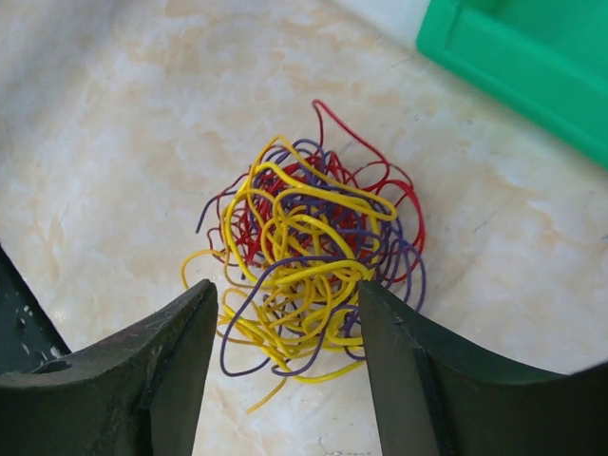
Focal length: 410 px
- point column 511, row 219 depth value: 208 millimeters
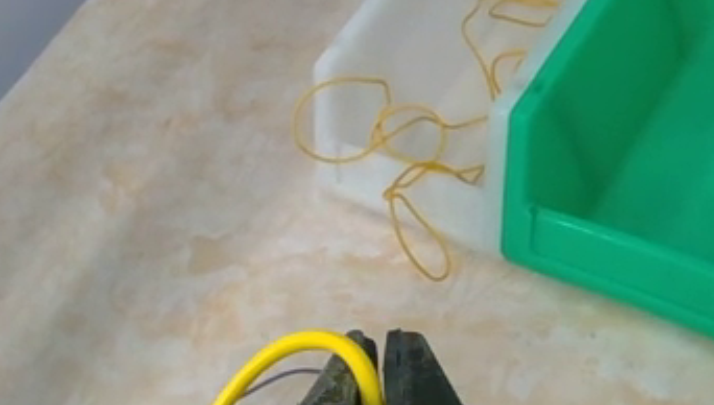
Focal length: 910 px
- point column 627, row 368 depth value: 364 millimeters
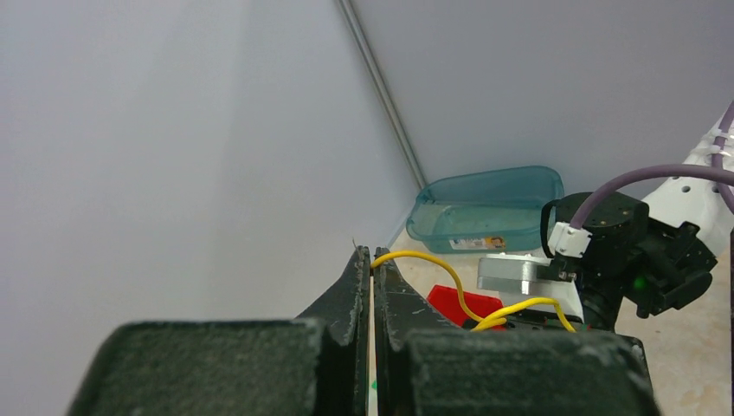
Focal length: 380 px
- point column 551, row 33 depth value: 734 millimeters
